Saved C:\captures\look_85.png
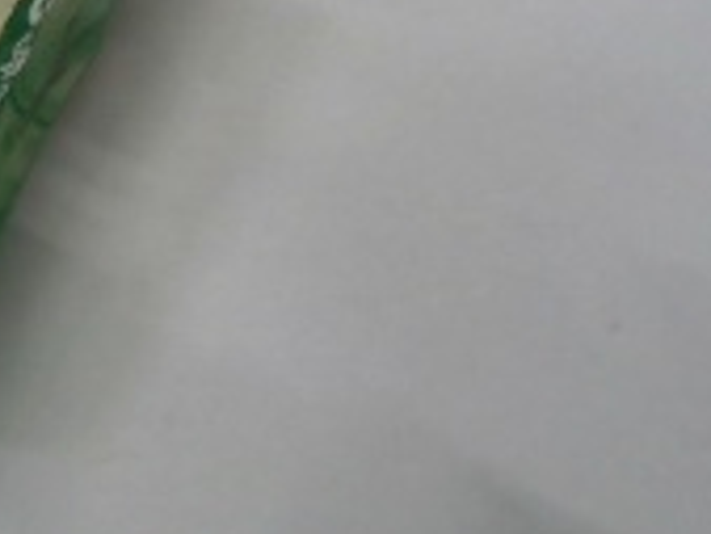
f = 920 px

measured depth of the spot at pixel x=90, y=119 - 18.1 centimeters.
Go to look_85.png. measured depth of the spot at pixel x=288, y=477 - 14.6 centimeters.
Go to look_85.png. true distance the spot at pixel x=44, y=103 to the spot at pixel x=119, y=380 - 5.9 centimeters.
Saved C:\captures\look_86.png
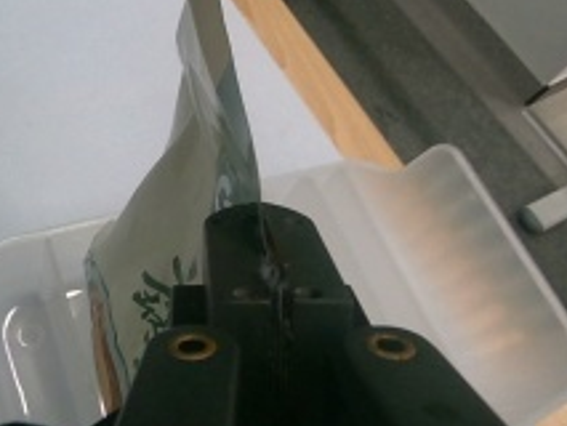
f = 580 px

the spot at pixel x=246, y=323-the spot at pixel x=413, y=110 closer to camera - The spot at pixel x=246, y=323.
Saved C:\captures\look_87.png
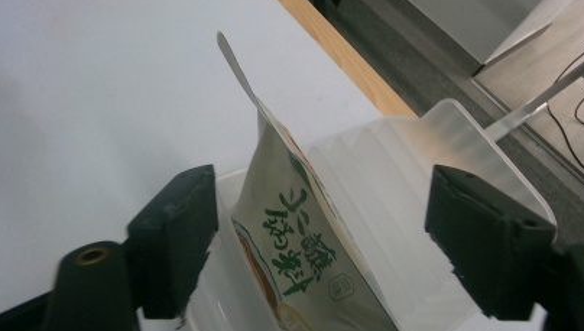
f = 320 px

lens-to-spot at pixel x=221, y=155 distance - 28.6 centimeters.
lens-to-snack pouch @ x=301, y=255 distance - 15.3 centimeters.
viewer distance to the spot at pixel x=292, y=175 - 14.1 centimeters.
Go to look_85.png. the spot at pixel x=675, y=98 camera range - 17.9 centimeters.
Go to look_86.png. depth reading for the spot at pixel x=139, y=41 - 37.0 centimeters.
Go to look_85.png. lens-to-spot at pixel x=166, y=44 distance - 19.0 centimeters.
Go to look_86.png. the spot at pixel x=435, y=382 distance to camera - 6.8 centimeters.
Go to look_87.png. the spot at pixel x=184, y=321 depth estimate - 21.8 centimeters.
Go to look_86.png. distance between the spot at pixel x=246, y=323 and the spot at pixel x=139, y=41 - 32.8 centimeters.
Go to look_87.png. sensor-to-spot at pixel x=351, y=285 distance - 12.5 centimeters.
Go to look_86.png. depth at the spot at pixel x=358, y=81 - 148.2 centimeters.
